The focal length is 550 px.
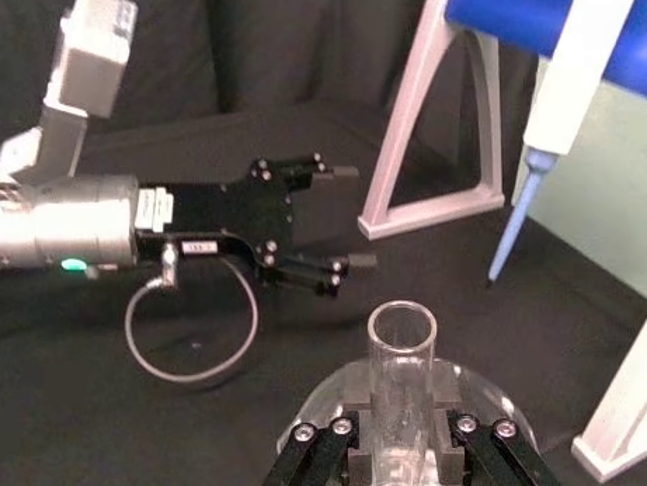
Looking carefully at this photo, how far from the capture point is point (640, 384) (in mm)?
298

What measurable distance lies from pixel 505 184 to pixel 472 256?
46.3cm

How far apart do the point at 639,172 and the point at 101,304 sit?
70.0 centimetres

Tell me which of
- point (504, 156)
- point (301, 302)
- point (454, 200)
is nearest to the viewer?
point (301, 302)

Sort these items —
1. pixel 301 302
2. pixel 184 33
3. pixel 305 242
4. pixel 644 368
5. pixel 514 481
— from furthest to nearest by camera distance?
1. pixel 184 33
2. pixel 305 242
3. pixel 301 302
4. pixel 644 368
5. pixel 514 481

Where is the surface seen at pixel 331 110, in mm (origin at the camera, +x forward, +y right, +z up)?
(791, 13, 192)

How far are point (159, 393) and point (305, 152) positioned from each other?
0.380 metres

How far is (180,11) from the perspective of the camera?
26.37 inches

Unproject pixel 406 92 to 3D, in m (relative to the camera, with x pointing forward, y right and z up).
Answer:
(0.471, 0.072, 0.132)

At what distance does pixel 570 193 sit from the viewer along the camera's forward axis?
2.859 feet

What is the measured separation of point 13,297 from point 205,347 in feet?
0.570

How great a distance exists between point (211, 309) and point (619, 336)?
323mm

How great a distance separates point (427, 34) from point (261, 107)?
39.6 cm

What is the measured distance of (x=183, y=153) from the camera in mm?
682

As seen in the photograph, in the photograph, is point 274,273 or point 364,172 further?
point 364,172

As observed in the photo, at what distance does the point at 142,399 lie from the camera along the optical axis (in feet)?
1.244

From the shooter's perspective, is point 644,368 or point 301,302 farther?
point 301,302

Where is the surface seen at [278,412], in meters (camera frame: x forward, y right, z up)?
(0.371, -0.029, -0.110)

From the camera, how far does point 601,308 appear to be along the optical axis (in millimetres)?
451

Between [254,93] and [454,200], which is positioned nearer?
[454,200]

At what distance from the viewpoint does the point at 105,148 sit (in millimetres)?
690

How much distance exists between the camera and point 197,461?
34.3cm

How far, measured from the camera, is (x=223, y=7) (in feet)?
2.297
